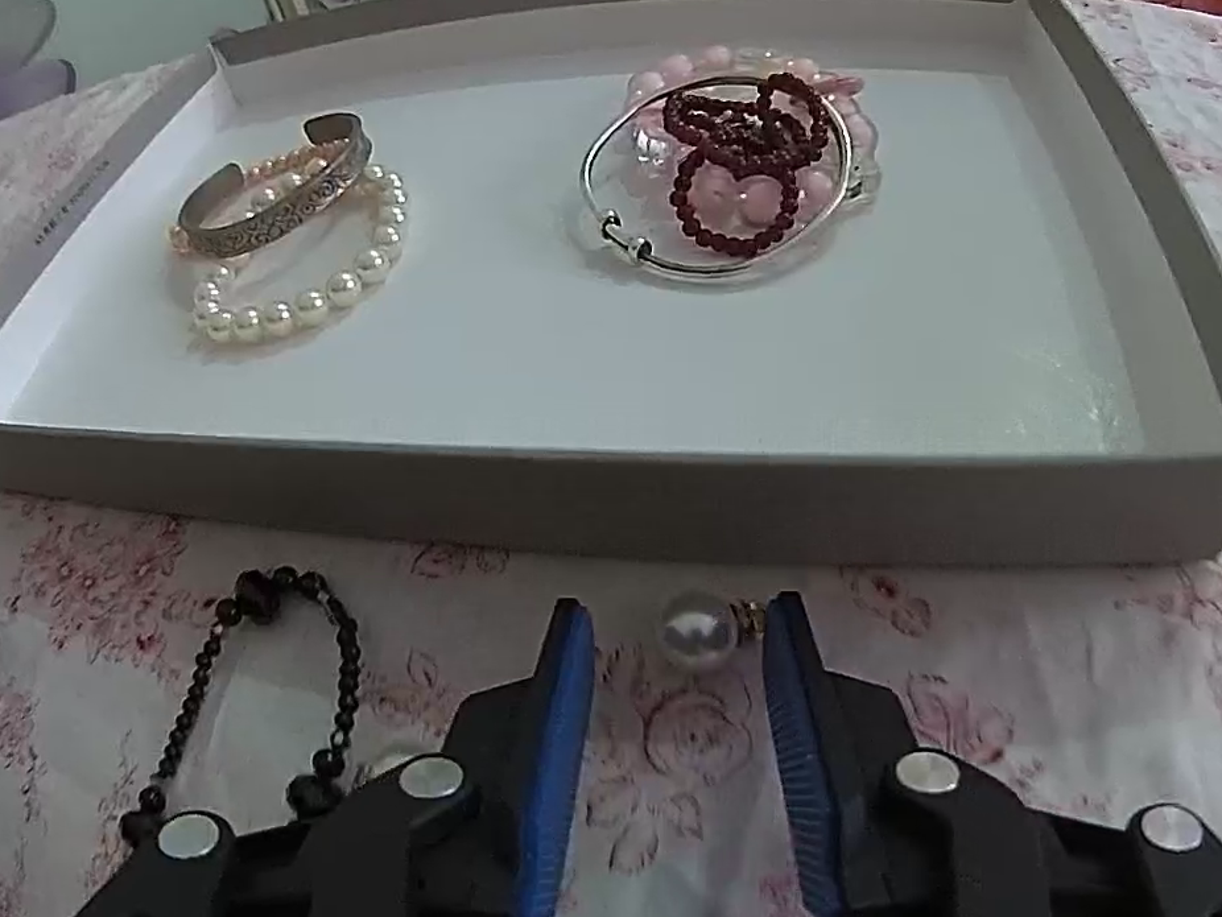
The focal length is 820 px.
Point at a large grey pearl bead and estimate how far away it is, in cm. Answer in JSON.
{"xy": [698, 628], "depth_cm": 12.9}
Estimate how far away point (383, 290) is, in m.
0.202
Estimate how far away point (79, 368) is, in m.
0.203
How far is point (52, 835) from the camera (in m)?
0.114
